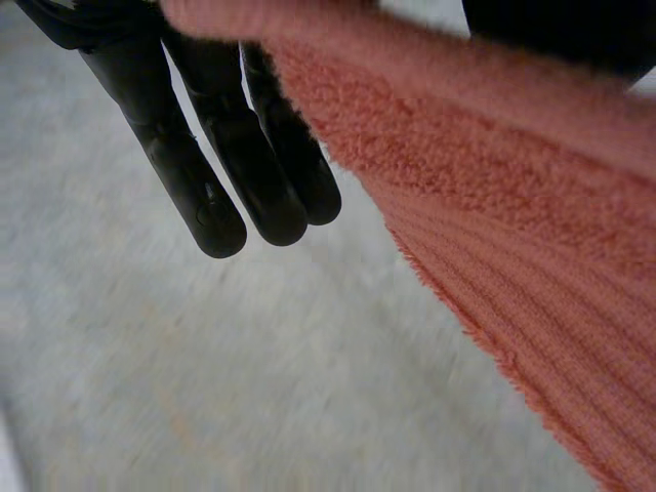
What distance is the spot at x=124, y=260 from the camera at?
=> Around 73.9 cm.
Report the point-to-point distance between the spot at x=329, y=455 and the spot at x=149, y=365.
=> Around 32.6 cm.
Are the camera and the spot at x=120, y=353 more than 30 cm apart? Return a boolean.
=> True
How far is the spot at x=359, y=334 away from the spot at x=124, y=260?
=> Around 45.0 cm.
